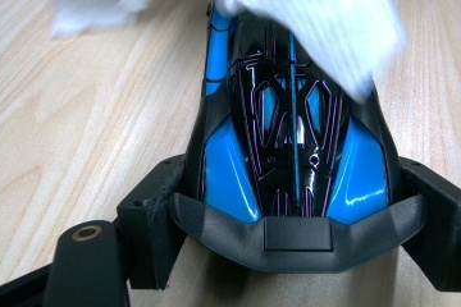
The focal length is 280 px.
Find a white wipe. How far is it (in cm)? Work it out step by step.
Position in the image: (82, 15)
Endpoints: (54, 18), (136, 18)
Apparent size = 136 − 54 = 82 px
True size ≈ 4.3 cm
Distance from the camera = focal length × true size ÷ apparent size = 280 × 4.3 ÷ 82 = 14.7 cm
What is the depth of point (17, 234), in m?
0.100
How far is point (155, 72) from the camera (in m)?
0.131
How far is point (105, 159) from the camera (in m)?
0.113
